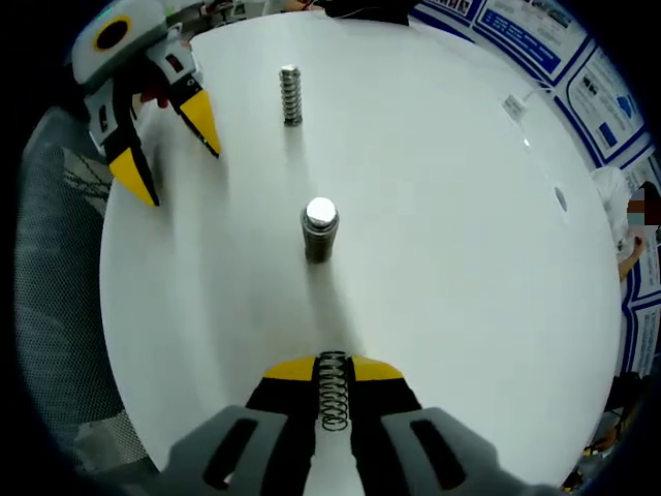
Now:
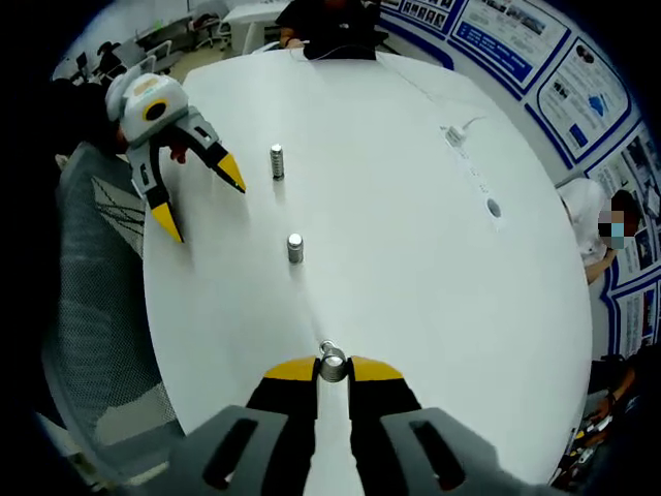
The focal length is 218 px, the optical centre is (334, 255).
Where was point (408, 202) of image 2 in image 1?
[482, 174]
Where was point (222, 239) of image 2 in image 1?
[196, 214]
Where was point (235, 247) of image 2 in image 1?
[214, 227]
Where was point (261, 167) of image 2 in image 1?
[269, 112]
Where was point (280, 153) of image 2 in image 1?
[295, 76]
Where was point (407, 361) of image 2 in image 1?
[476, 411]
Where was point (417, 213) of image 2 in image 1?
[495, 191]
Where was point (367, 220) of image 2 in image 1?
[434, 192]
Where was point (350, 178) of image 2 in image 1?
[403, 131]
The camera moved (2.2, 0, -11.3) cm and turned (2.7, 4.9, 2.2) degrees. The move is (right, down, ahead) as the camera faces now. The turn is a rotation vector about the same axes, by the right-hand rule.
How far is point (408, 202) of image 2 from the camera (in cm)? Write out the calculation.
In image 1: (482, 174)
Lens distortion: too large to triangulate
Estimated depth ≈ 29.8 cm
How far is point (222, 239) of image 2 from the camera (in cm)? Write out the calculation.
In image 1: (196, 214)
Lens distortion: too large to triangulate
Estimated depth ≈ 24.0 cm
